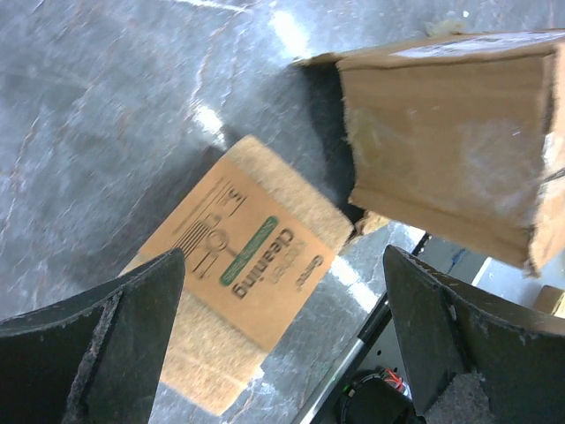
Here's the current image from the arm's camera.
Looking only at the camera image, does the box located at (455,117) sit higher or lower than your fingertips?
higher
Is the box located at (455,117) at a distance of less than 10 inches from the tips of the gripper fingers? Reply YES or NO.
YES
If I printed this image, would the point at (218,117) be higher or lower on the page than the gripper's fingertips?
higher
